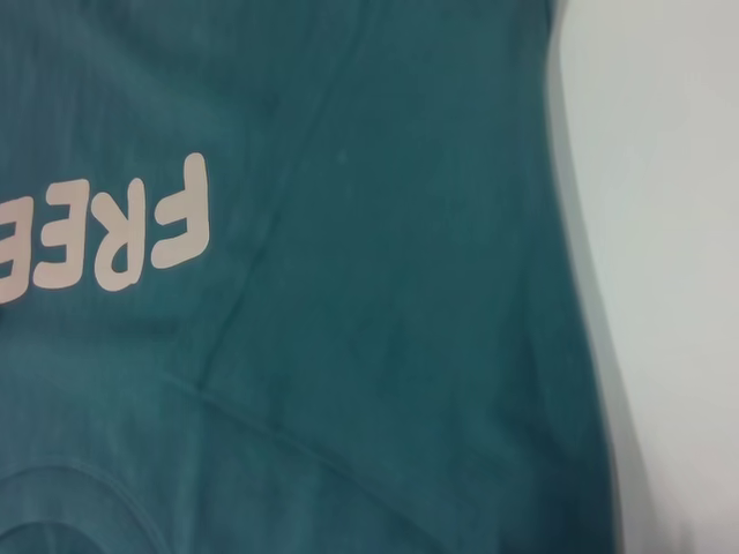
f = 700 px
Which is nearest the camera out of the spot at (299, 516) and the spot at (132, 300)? The spot at (299, 516)
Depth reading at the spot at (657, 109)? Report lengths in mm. 225 mm
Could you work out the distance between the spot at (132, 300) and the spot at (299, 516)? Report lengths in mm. 131 mm
